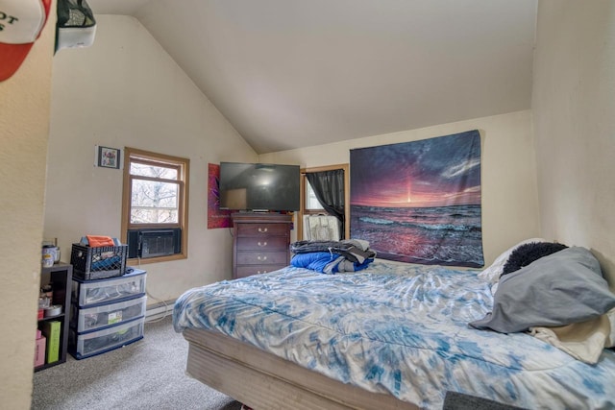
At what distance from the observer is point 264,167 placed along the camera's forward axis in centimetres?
387

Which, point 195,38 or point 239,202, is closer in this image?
point 195,38

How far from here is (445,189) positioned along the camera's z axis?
2.92m

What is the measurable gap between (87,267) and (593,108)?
333 centimetres

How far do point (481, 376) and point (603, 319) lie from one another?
0.46 metres

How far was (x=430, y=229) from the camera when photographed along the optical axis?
298 centimetres

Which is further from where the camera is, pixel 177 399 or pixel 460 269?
pixel 460 269

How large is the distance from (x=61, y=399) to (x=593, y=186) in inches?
120

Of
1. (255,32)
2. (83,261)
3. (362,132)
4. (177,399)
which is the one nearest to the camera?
(177,399)

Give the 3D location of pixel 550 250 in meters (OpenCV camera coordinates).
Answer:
(1.35, 0.25, 1.45)

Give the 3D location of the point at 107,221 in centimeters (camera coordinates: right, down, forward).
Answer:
(-208, 17, 271)

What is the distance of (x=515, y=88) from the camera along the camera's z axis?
2467 mm

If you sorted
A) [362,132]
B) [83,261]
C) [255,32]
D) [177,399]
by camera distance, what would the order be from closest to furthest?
1. [177,399]
2. [83,261]
3. [255,32]
4. [362,132]

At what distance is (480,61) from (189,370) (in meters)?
3.29

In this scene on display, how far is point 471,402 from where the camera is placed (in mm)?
664

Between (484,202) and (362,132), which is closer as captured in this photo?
(484,202)

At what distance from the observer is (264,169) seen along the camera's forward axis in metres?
3.86

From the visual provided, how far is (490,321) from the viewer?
1.06 metres

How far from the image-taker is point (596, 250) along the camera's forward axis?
43.6 inches

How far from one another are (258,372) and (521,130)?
10.4 ft

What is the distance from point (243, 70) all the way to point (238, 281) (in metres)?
2.51

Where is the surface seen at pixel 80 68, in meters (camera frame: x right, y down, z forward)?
(-2.20, -1.32, 2.53)

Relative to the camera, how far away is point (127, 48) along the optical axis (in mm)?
2895
